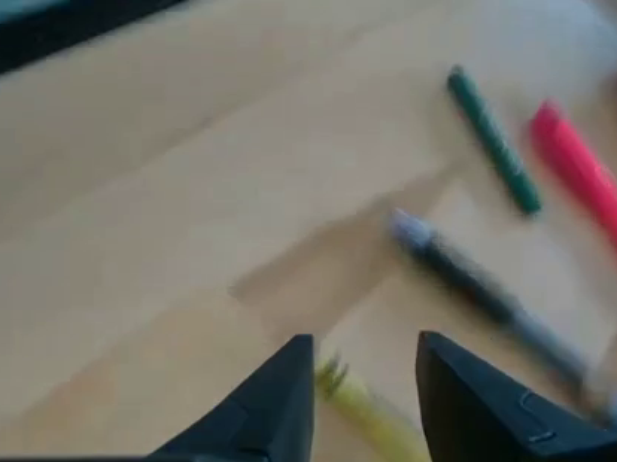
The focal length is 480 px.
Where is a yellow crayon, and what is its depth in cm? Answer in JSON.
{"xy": [371, 421], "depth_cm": 13.9}
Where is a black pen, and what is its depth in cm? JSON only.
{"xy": [489, 304], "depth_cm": 16.5}
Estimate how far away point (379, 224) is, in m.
0.17
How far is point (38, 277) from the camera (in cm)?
13.0
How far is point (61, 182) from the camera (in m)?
0.14
